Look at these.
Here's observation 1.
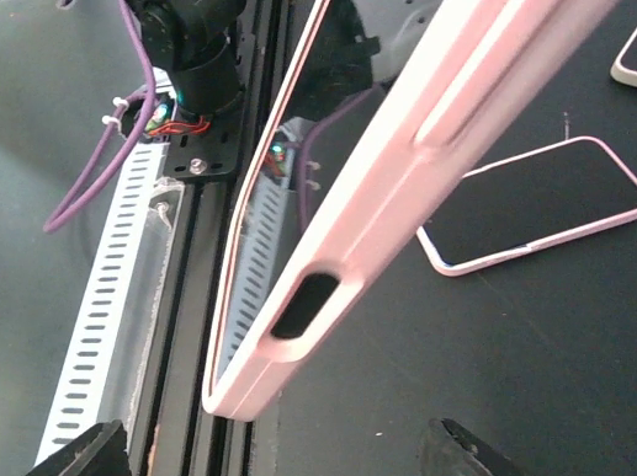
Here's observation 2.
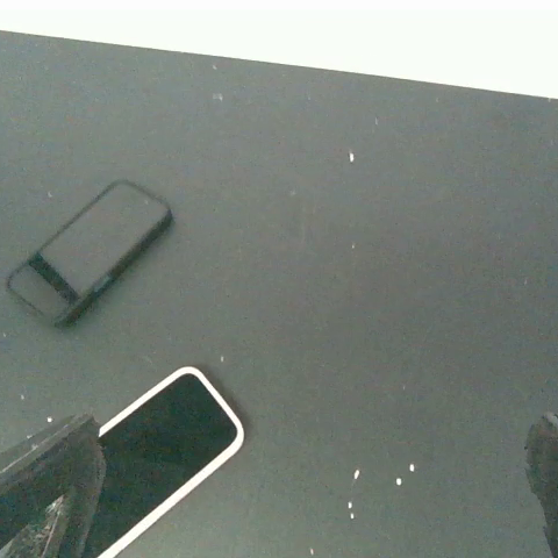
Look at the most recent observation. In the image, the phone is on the left.
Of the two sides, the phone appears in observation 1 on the right.
